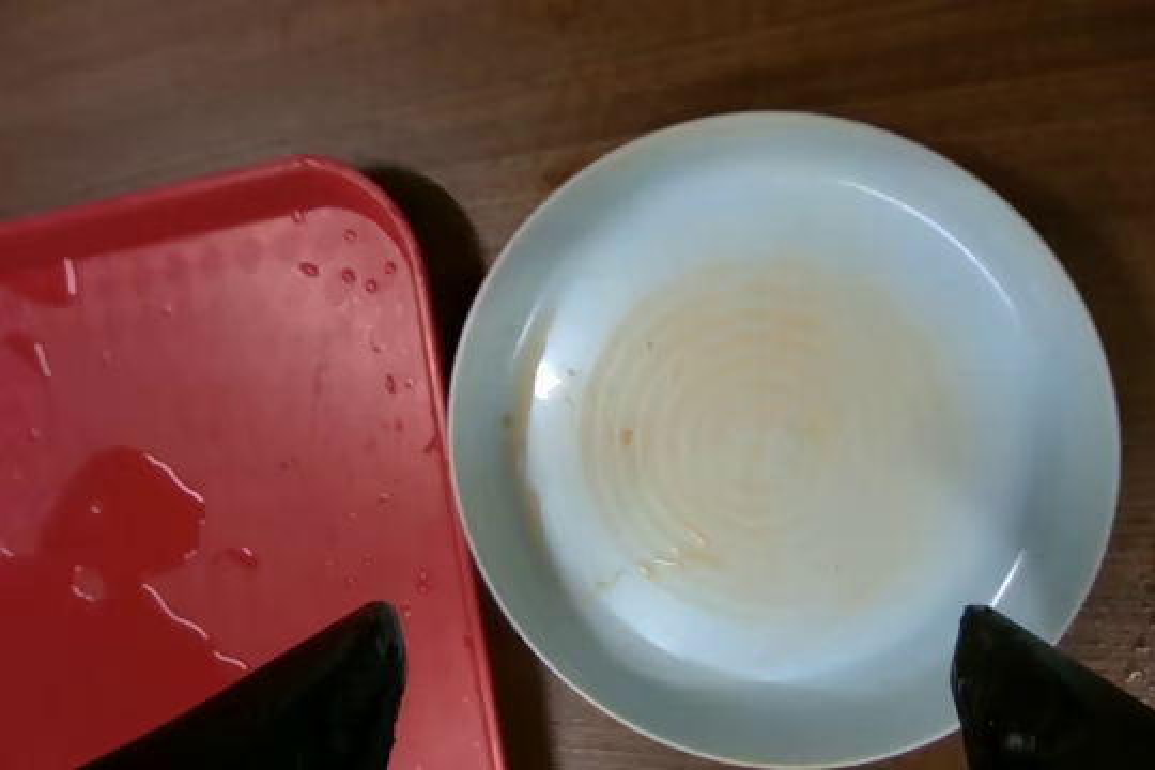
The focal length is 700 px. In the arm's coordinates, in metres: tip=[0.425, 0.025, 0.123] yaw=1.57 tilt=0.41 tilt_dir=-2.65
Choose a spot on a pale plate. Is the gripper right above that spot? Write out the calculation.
Pale plate: pixel (786, 409)
Where the gripper would land: (759, 467)
Gap right in the image ≈ 0.007 m
Gap up in the image ≈ 0.019 m
Image right, in the arm's axes = (cos(yaw), sin(yaw)) = (cos(1.57), sin(1.57)) = (0.001, 1.000)
Image up, in the arm's axes = (-sin(yaw), cos(yaw)) = (-1.000, 0.001)
Move = gap right × image right + gap up × image up = 0.007 × (0.001, 1.000) + 0.019 × (-1.000, 0.001) = (-0.019, 0.007) m
New position = tip + move = (0.425, 0.025) + (-0.019, 0.007) = (0.406, 0.032) m
Length of the move = √((-0.019)² + 0.007²) = 0.02025 m
Lined up (within 0.02 m)? 0.02025 ≥ 0.02, so no
